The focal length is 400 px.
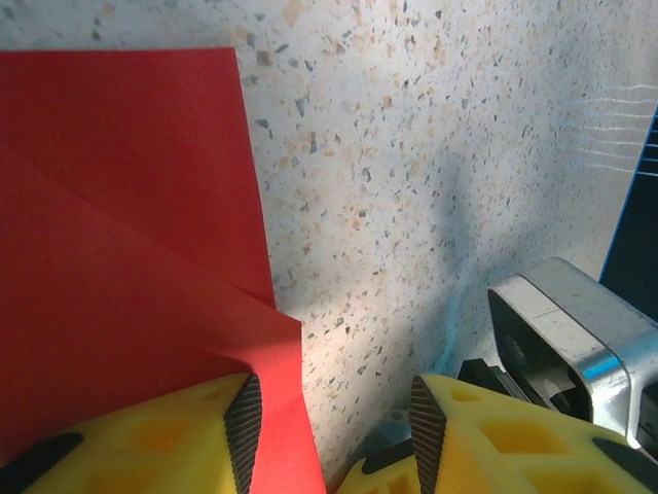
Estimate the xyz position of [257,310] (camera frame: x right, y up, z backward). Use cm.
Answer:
(-1.6, -1.4, -8.7)

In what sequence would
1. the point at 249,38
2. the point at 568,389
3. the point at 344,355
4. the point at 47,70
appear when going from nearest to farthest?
1. the point at 47,70
2. the point at 249,38
3. the point at 568,389
4. the point at 344,355

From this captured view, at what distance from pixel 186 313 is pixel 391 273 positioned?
7.2 centimetres

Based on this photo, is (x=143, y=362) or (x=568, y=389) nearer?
(x=143, y=362)

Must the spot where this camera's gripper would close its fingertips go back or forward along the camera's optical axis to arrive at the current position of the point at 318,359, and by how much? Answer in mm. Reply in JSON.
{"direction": "forward", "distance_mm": 20}

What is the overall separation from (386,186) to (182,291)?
65 mm

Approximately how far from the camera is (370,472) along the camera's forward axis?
0.455 feet

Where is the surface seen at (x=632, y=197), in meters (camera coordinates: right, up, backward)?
(0.422, 0.068, -0.549)

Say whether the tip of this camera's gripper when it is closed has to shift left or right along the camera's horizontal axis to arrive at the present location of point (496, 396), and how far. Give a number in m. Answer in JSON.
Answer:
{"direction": "right", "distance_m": 0.031}

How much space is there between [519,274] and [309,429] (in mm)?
76

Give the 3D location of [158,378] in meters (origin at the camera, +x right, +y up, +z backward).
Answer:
(-0.031, -0.024, -0.074)

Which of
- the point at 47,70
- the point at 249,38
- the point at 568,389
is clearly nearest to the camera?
the point at 47,70

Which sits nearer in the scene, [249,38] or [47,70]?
[47,70]

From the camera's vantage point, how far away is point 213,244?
0.076 metres

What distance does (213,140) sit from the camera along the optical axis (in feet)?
0.232

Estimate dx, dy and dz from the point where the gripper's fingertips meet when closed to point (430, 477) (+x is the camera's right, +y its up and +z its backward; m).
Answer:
(0.018, -0.010, 0.016)

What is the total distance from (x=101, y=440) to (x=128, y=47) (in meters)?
0.060

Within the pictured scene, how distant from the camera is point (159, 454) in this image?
0.059m

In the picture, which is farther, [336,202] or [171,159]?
[336,202]

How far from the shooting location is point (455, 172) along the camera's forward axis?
0.468 ft

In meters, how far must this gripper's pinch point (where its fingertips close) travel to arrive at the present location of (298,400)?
0.019

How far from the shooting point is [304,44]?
0.265ft

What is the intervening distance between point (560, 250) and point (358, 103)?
263 mm

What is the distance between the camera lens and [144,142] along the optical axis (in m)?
0.062

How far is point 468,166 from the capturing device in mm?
148

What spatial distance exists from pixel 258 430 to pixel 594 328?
0.083 m

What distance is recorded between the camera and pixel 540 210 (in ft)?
0.759
